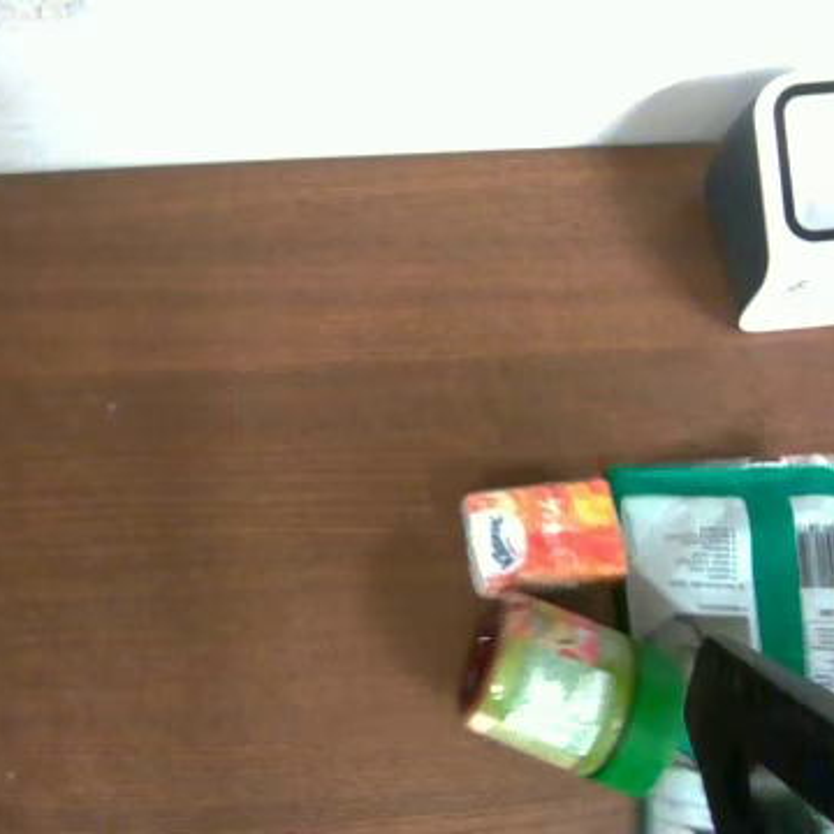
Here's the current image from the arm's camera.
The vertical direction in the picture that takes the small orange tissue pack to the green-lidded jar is down.
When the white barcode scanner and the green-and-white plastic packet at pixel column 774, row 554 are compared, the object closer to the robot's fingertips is the green-and-white plastic packet.
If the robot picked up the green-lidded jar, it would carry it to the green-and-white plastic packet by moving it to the right in the frame.
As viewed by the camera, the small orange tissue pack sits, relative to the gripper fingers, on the right.
